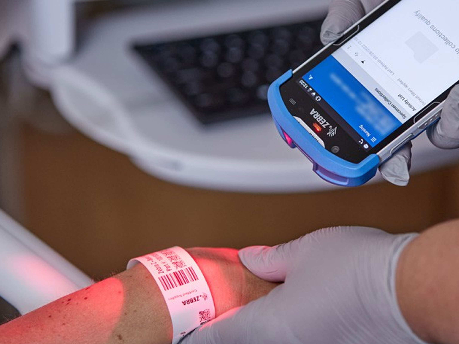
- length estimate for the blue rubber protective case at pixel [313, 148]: 0.07 m.
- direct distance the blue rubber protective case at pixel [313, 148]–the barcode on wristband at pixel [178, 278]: 0.11 m.
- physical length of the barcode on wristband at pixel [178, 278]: 0.02 m.
